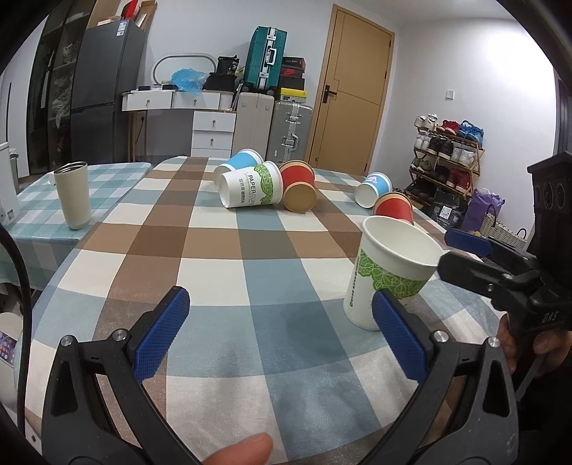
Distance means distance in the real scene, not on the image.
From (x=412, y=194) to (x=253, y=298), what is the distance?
3.016 m

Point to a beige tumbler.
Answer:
(74, 195)

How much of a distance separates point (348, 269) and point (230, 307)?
17.2cm

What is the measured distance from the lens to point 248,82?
74.24 inches

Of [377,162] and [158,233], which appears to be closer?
[158,233]

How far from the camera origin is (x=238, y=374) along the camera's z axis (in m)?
0.146

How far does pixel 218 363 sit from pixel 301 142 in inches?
94.58

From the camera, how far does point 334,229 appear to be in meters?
0.399

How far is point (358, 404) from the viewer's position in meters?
0.131

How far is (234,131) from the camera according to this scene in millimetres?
2043

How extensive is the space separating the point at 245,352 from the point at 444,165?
10.130ft

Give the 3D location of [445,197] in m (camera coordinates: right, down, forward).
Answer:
(1.655, -0.327, 1.766)

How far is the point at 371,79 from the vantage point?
9.338 ft

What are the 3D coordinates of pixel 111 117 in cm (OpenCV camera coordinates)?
(-180.9, -119.4, 156.2)

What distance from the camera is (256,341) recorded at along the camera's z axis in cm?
18.0

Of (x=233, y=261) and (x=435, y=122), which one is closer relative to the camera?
(x=233, y=261)

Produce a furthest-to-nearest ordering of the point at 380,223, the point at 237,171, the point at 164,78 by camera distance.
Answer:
1. the point at 164,78
2. the point at 237,171
3. the point at 380,223

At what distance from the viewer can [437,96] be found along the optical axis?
2.123 meters
